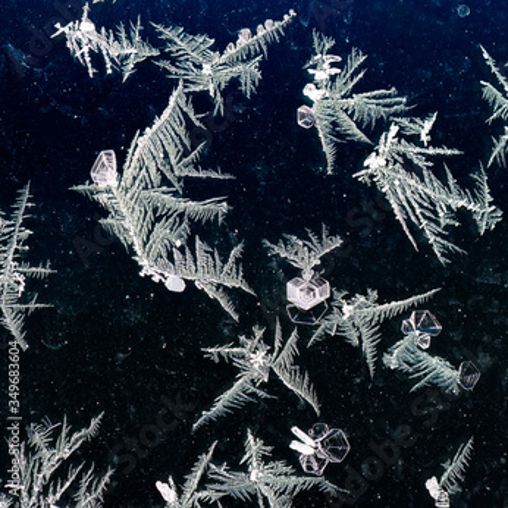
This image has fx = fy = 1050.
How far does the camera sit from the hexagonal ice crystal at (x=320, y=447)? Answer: about 0.056 m
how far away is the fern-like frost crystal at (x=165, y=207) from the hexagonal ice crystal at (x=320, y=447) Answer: about 0.015 m
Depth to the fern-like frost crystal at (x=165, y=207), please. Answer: about 0.056 m
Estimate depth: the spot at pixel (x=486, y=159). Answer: about 0.056 m
